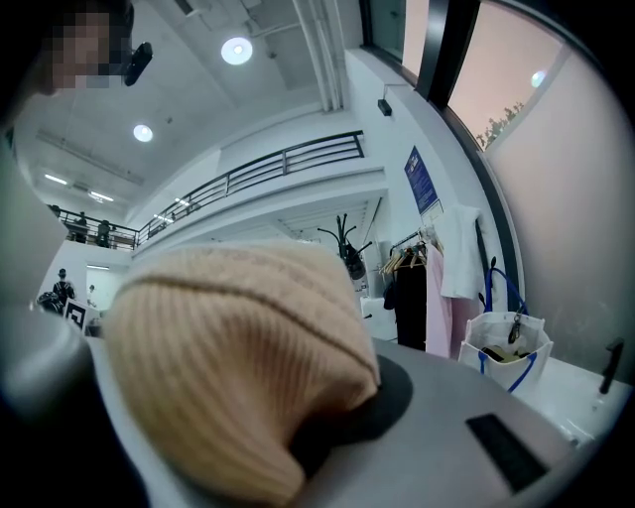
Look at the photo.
(1) distance from camera to the surface at (305, 116)?
Solution: 2.60 metres
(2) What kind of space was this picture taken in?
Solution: It is a bright, high-ceilinged indoor space with white walls and an upper level behind a dark railing.
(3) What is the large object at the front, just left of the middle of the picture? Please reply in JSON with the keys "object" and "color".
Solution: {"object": "ribbed knit item, like a hat", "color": "beige"}
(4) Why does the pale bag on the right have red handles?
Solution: Its handles are actually blue, not red.
(5) Depth reading at the ribbed knit at (227, 347)?
Solution: 0.05 metres
